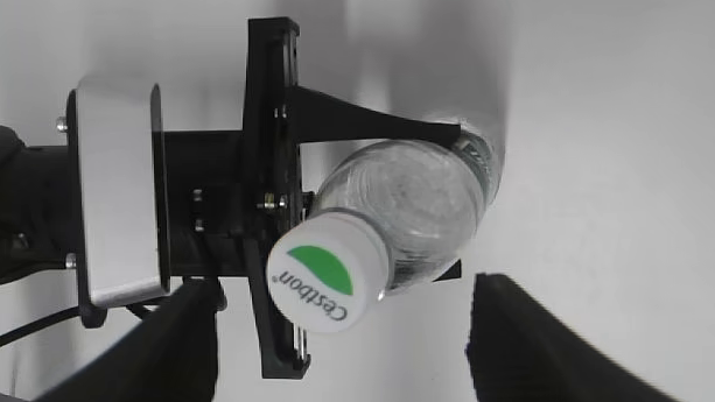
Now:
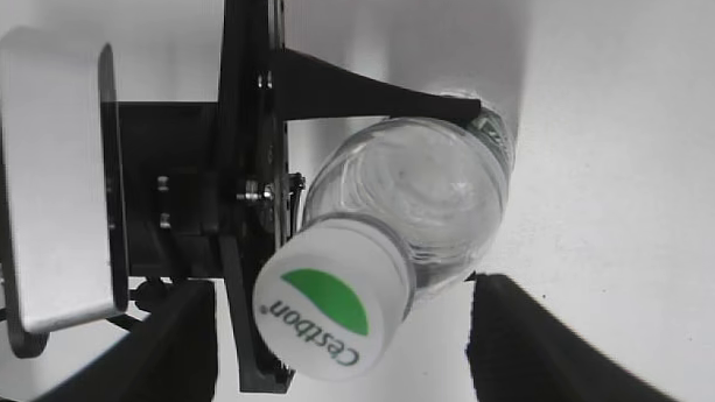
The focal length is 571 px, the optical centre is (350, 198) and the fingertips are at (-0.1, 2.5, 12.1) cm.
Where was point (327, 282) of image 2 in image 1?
[322, 255]
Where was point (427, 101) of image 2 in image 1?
[418, 127]
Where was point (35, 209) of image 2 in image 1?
[103, 209]
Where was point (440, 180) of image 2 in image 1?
[425, 190]
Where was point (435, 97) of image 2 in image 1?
[424, 123]
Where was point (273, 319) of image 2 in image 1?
[282, 286]
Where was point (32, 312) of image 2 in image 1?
[98, 288]
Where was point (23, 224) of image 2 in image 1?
[93, 220]
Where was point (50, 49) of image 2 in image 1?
[115, 89]
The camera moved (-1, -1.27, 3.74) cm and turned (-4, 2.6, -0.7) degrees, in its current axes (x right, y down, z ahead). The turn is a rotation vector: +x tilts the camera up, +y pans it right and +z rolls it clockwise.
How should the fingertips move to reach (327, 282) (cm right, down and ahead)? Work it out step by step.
Match in image 1: (322, 255)
Lens distortion: small
Without the rotation = (322, 255) rotated by (4, -2.6, 0.7) degrees = (296, 215)
Shift in y = 215 - 282 = -67 px
Pixels from centre = 215 - 198 = 17 px
Depth = (focal length * move down - pixels from centre * move ahead) / shift = (571 * (-1.27) - 17 * 3.74) / (-67) = (-725.17 - 63.58) / (-67) = -788.75 / (-67) = 11.8 cm
Right of the camera = (x - centre x) * depth / focal length = (327 - 350) * 11.8 / 571 = -0.5 cm
Down from the camera = (y - centre y) * depth / focal length = (282 - 198) * 11.8 / 571 = 1.7 cm
Offset = (right, down, depth) - fingertips = (-0.5, 1.7, 11.8) - (-0.1, 2.5, 12.1) = (-0.4, -0.8, -0.3) cm
Between the fingers? yes
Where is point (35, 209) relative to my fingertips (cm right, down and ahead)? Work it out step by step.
Match in image 1: (103, 209)
Lens distortion: small
Without the rotation = (103, 209) rotated by (4, -2.6, 0.7) degrees = (71, 166)
Shift in y = 166 - 209 = -43 px
Pixels from centre = 166 - 198 = -32 px
Depth = (focal length * move down - pixels from centre * move ahead) / shift = (571 * (-1.27) - (-32) * 3.74) / (-43) = (-725.17 - (-119.68)) / (-43) = -605.49 / (-43) = 14.1 cm
Right of the camera = (x - centre x) * depth / focal length = (35 - 350) * 14.1 / 571 = -7.8 cm
Down from the camera = (y - centre y) * depth / focal length = (209 - 198) * 14.1 / 571 = 0.3 cm
Offset = (right, down, depth) - fingertips = (-7.8, 0.3, 14.1) - (-0.1, 2.5, 12.1) = (-7.7, -2.2, 2.0) cm
Between the fingers? no
